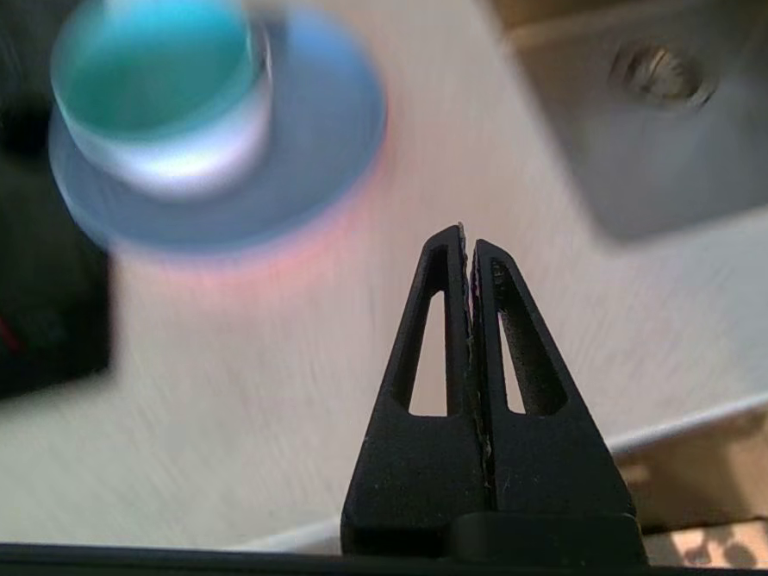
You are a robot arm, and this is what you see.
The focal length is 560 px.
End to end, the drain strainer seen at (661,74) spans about 11.3 centimetres.
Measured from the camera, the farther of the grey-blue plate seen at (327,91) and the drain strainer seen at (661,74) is the drain strainer.
